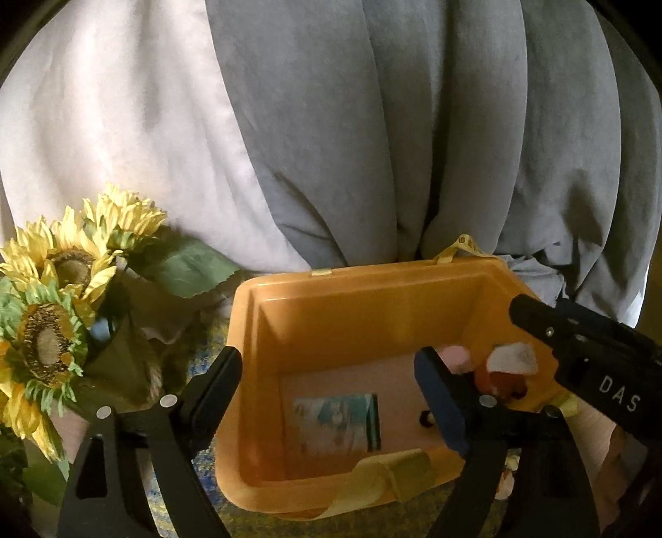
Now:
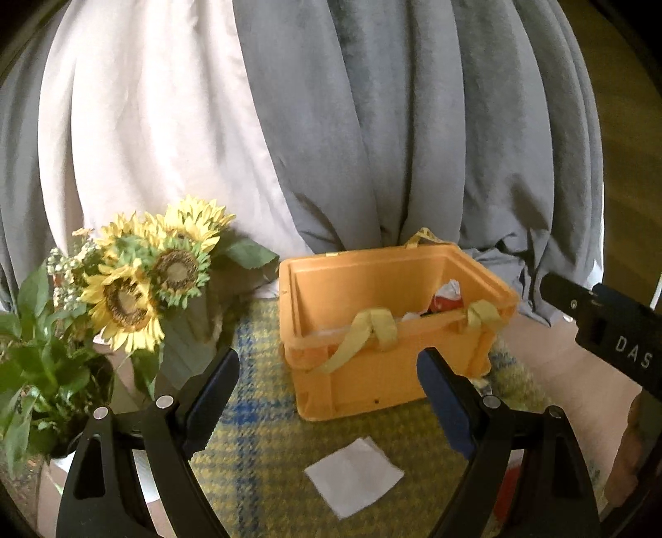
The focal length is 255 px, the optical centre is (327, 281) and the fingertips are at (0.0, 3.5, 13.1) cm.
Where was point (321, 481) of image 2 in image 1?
out of view
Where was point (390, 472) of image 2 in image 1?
out of view
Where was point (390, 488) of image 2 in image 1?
out of view
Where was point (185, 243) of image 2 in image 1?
[54, 293]
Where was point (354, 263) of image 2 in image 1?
[357, 288]
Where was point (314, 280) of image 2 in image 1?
[293, 312]
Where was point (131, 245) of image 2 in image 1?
[0, 296]
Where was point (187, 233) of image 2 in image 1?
[84, 253]
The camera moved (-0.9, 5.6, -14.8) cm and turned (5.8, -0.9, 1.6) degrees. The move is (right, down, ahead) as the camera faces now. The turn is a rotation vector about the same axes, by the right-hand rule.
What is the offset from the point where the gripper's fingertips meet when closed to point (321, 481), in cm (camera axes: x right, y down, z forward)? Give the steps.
Same point in image 1: out of view, so can't triangulate
Depth ≈ 20.9 cm
Right of the camera ≈ -0.7 cm
Down from the camera ≈ 21.1 cm
From the fingertips = (right, down, depth) - fingertips = (-0.7, 21.1, 20.9) - (0.0, 3.5, 13.1) = (-0.7, 17.6, 7.8) cm
Would the fingertips close on that exact spot? no
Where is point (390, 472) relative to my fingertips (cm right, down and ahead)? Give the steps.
Same point in image 1: out of view, so can't triangulate
Depth ≈ 20.8 cm
Right of the camera ≈ 6.7 cm
Down from the camera ≈ 20.2 cm
From the fingertips = (right, down, depth) - fingertips = (6.7, 20.2, 20.8) - (0.0, 3.5, 13.1) = (6.7, 16.7, 7.7) cm
Would the fingertips close on that exact spot? no
